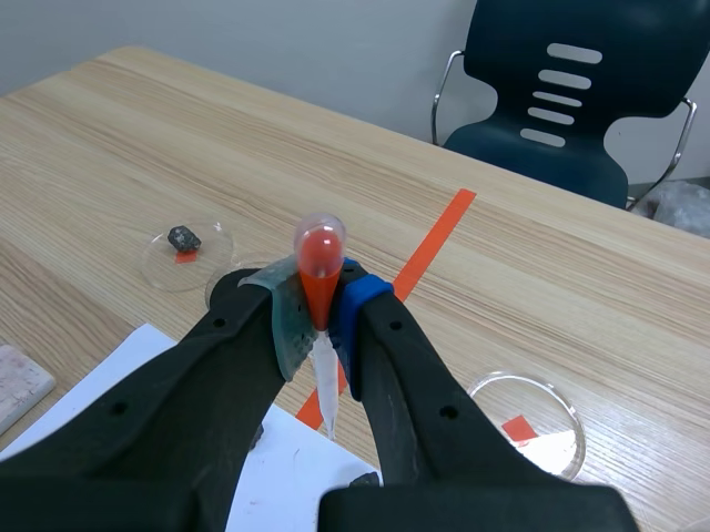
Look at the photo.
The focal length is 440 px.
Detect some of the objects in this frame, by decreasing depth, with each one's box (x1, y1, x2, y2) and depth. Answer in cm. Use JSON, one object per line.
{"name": "clear plastic bag", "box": [632, 181, 710, 237], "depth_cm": 140.0}
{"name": "dark blue chair", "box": [432, 0, 710, 208], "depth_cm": 92.9}
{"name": "orange tape strip", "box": [174, 250, 199, 264], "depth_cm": 43.6}
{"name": "clear petri dish", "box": [204, 252, 285, 310], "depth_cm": 43.4}
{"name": "clear petri dish", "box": [141, 221, 233, 293], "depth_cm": 42.7}
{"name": "dark rock", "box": [168, 226, 202, 253], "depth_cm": 42.5}
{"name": "orange tape strip", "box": [296, 190, 476, 430], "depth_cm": 42.4}
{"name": "clear petri dish", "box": [468, 371, 586, 480], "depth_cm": 33.5}
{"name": "orange tape strip", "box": [503, 415, 538, 442], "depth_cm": 32.6}
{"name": "white paper sheet", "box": [0, 325, 374, 532], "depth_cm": 30.1}

